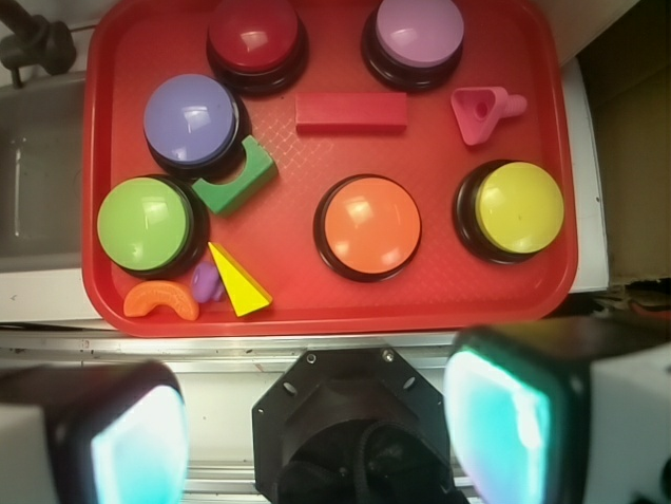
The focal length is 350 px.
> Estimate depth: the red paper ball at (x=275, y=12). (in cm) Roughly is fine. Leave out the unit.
not visible
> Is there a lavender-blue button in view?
yes
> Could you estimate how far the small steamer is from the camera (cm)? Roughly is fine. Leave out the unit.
not found
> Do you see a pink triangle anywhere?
yes
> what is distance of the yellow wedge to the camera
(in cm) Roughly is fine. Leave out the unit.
26
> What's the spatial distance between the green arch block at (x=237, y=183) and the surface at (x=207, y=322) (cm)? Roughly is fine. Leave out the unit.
11
